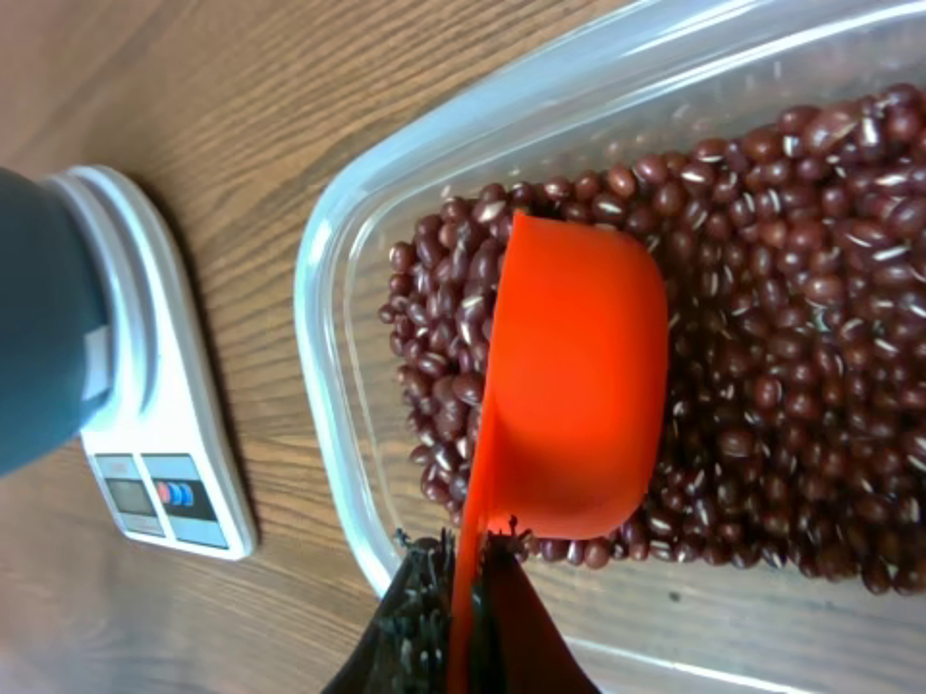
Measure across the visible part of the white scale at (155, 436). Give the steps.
Physical span ≈ 21.5 cm
Opposite edges: (84, 167), (185, 551)
Span in the image = √((185 - 84)² + (551 - 167)²) = 397 px
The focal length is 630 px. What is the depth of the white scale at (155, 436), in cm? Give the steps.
Distance from the camera = focal length · physical span / span in the image = 630 · 21.5 / 397 = 34.1 cm
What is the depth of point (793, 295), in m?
0.13
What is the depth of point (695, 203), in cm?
13.0
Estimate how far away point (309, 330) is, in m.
0.15
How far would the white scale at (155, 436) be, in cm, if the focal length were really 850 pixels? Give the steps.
Distance from the camera = focal length · physical span / span in the image = 850 · 21.5 / 397 = 46.0 cm
